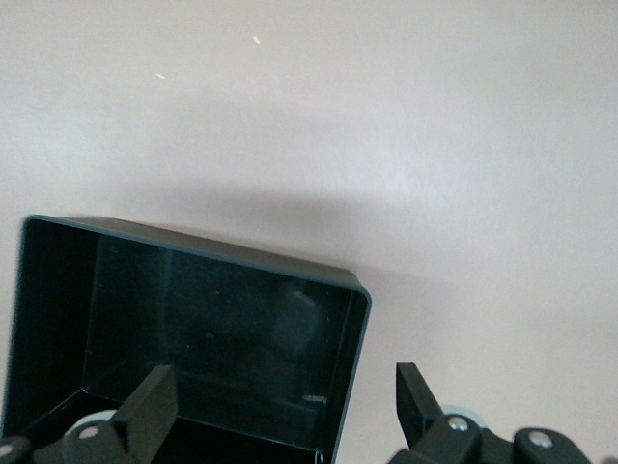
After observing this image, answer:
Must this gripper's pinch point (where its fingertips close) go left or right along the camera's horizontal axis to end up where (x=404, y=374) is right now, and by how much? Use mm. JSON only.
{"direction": "right", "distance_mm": 45}

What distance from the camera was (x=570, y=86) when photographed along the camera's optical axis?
370mm

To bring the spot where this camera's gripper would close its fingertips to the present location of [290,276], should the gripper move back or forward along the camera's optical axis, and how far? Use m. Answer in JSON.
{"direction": "forward", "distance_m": 0.257}

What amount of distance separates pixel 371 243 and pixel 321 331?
115mm

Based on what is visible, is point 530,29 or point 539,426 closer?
point 530,29

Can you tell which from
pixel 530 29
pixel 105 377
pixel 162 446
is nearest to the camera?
pixel 530 29

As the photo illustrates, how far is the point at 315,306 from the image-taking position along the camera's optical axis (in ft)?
1.382

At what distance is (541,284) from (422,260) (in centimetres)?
12.6

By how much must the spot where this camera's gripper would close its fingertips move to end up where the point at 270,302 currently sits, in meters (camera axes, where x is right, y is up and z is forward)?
(-0.035, -0.018, 0.263)

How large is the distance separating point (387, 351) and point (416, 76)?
0.298 m

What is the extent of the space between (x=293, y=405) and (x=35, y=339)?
287mm

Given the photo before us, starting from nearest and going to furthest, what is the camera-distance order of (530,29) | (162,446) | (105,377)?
(530,29), (162,446), (105,377)

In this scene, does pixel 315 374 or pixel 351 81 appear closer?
pixel 351 81

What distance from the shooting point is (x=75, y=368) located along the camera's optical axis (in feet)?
1.482

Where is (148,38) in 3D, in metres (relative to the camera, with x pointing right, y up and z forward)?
(-0.182, 0.217, 0.412)

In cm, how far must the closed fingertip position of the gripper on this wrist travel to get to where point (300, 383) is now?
29.2

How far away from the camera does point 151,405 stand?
126mm

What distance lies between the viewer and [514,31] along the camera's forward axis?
37.1cm

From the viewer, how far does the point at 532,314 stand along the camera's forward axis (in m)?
0.397

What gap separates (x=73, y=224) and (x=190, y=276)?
0.133 metres

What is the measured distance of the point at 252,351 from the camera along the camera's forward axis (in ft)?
1.429

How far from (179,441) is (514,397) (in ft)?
1.239

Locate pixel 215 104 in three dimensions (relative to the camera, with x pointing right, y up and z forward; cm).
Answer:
(-10.6, 14.2, 41.1)

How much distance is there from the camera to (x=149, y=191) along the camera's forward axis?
0.431 meters

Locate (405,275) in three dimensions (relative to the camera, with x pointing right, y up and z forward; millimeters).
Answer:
(102, -45, 408)

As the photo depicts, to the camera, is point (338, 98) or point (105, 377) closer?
point (338, 98)

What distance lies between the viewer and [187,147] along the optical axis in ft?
1.378
